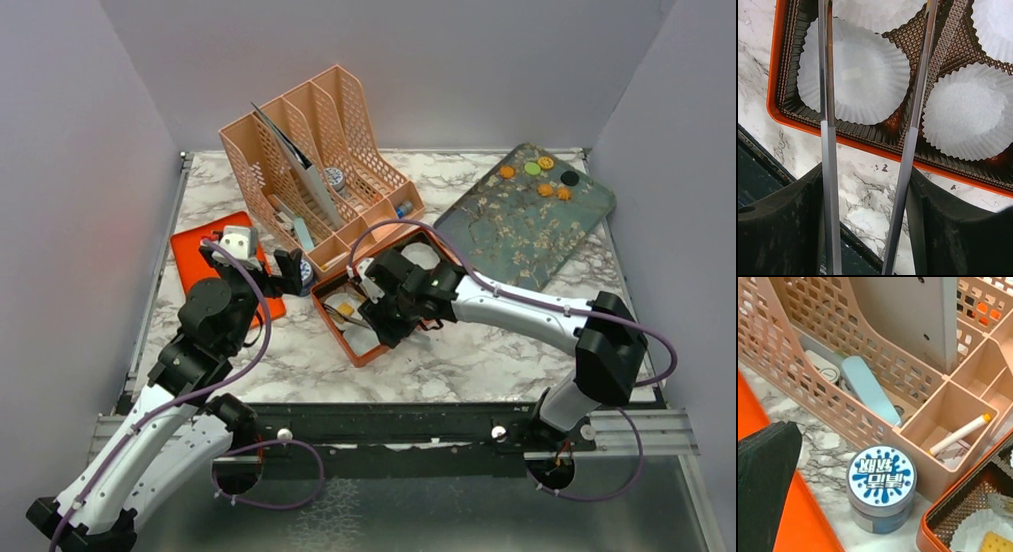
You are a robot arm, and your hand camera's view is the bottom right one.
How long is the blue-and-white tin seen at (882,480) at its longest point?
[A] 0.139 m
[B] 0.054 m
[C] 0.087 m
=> C
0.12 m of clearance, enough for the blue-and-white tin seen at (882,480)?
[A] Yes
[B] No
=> A
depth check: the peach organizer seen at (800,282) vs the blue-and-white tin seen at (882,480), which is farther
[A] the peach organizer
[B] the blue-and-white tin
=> A
